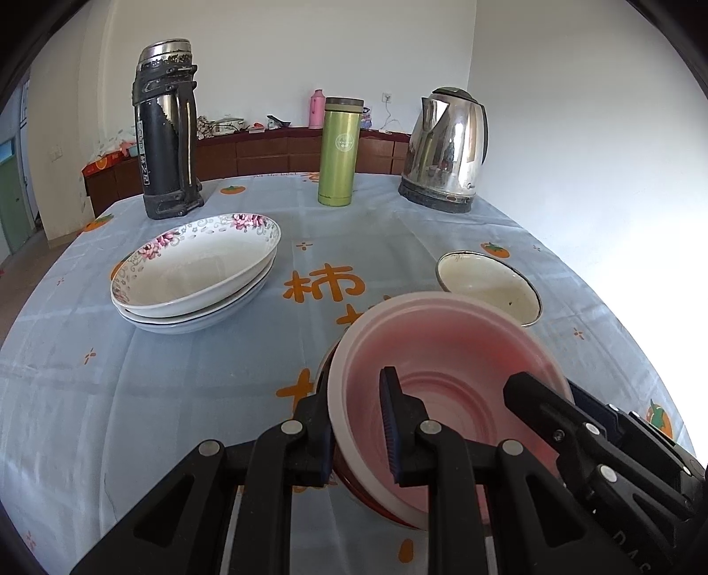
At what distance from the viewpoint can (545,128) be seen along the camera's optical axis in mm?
1204

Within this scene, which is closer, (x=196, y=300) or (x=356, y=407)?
(x=356, y=407)

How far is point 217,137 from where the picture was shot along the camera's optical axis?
5.167 feet

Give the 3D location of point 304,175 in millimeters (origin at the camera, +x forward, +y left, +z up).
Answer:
(564, 119, 294)

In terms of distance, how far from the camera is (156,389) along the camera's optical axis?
0.16m

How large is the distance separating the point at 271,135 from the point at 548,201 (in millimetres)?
1998

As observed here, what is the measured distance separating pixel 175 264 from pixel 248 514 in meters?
0.29

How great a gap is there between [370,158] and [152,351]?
211.2 centimetres

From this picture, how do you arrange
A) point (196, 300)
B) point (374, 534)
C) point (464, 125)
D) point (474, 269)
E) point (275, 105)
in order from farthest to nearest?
1. point (275, 105)
2. point (464, 125)
3. point (474, 269)
4. point (196, 300)
5. point (374, 534)

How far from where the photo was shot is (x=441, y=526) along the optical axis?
1.65 inches

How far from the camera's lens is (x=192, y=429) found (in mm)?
143

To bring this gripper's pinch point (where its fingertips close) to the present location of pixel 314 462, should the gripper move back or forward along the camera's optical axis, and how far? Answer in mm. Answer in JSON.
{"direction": "back", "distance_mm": 63}

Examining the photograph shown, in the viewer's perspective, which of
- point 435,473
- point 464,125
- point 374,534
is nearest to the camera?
point 435,473

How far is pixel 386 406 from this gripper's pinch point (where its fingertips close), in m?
0.04

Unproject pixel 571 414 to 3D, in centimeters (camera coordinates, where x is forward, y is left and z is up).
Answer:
(7.3, -8.1, -4.1)

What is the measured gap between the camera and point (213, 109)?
1634 millimetres

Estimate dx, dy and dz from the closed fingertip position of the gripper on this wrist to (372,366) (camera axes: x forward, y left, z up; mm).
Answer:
(1, -8, 4)

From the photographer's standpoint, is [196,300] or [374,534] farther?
[196,300]

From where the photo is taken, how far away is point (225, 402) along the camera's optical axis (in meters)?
0.16

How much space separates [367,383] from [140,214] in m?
0.55

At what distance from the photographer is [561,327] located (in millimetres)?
256

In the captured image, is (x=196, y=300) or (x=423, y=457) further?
(x=196, y=300)

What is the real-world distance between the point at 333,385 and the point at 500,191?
7.480 feet

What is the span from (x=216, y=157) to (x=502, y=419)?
222.5 centimetres

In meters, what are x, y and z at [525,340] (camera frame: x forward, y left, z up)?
(0.123, -0.089, -0.019)

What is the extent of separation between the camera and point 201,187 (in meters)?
0.40

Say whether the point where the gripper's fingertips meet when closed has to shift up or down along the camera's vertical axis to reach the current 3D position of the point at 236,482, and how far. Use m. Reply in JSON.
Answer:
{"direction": "down", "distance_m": 0.018}
